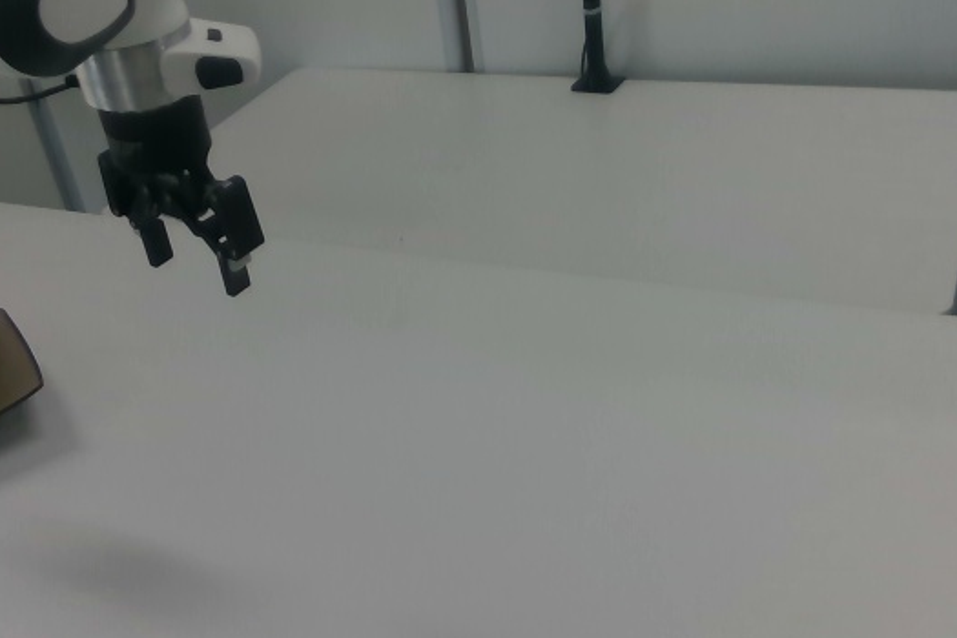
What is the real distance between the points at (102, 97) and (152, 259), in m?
0.183
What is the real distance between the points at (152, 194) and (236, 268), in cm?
8.7
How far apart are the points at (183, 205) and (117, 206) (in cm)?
9.4
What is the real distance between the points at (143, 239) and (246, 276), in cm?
10.5
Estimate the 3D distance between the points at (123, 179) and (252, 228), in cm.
13.2
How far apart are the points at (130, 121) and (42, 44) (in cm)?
13.1
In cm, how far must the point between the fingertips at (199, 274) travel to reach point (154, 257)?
4.5
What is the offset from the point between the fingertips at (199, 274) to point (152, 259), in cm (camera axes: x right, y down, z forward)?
-4.2, -1.3, 1.1
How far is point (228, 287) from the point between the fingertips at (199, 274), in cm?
5.1
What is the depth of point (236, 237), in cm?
83.9
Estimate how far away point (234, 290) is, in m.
0.887
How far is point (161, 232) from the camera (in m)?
0.931
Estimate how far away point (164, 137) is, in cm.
80.8
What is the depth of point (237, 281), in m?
0.877
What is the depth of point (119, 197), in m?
0.906
